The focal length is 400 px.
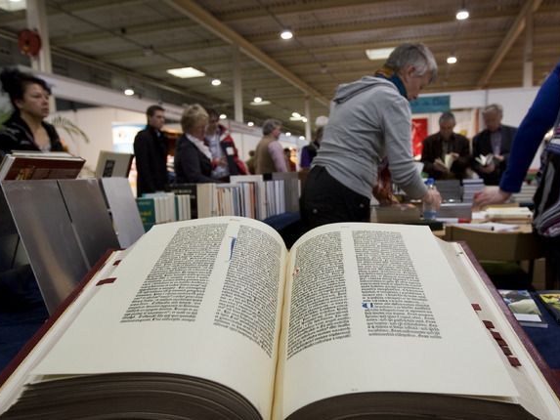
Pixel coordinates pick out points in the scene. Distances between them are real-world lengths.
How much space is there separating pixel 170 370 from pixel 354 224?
39 centimetres

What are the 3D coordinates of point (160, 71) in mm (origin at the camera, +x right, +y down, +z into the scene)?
(-3187, -3704, 10771)

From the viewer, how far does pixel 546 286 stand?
1.36m

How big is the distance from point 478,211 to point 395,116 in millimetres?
1380

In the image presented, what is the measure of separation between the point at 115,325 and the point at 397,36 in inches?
354

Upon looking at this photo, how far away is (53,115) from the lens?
16.3 feet

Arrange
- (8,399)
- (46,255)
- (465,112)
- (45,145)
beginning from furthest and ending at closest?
(465,112)
(45,145)
(46,255)
(8,399)

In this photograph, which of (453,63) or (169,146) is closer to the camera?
(169,146)

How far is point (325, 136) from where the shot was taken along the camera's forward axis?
180cm

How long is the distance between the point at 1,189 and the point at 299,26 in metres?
7.86

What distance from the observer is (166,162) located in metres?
3.44

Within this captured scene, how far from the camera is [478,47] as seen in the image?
9.20 m

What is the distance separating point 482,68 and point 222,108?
359 inches

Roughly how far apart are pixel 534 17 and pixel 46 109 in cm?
849

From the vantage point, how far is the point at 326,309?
1.53 feet

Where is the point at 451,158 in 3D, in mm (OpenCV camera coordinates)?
(1563, -469, 3599)

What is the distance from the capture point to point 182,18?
7183mm

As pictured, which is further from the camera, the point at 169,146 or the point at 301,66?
the point at 301,66

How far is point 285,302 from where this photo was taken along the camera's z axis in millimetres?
541

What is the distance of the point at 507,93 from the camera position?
19.4 feet

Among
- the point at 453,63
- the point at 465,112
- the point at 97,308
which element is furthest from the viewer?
the point at 453,63

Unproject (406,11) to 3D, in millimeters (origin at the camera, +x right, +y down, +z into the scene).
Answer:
(2220, -3498, 6953)

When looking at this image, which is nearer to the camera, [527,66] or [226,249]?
[226,249]
